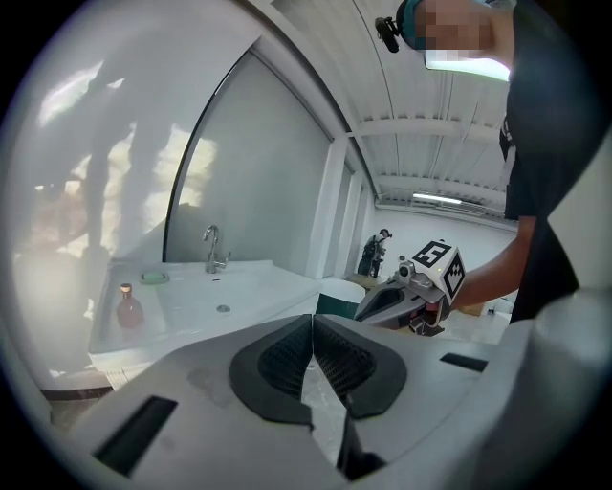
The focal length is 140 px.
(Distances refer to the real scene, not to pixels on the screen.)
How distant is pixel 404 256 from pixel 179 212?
4.852 metres

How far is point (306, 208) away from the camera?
168.6 cm

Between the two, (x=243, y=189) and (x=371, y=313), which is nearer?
(x=371, y=313)

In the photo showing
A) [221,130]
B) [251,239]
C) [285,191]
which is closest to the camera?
[221,130]

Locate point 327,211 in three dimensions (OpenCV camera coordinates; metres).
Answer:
(0.247, -0.419, 1.859)

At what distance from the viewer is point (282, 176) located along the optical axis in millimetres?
1270

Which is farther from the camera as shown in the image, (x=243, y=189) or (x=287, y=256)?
(x=287, y=256)

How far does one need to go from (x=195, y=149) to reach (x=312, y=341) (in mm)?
1066

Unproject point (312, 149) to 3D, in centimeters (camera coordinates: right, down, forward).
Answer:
(4.3, -114.7, 157.7)

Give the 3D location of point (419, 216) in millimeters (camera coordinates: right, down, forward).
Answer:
(3383, -832, 3756)

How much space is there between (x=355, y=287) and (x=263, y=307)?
4.944 ft

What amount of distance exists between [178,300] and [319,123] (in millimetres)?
2229

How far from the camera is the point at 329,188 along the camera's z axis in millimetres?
1873

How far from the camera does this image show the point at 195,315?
14.82 inches

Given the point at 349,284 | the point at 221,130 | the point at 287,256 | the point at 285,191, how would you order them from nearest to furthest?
the point at 221,130
the point at 285,191
the point at 287,256
the point at 349,284

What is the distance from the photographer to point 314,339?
9.7cm

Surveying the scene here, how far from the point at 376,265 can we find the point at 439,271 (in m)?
2.910

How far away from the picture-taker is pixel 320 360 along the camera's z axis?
8.6cm

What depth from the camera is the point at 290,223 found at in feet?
4.853

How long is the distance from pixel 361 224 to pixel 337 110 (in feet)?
8.081

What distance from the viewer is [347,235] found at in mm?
2724

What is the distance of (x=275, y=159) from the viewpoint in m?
1.163

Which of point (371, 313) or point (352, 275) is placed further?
point (352, 275)
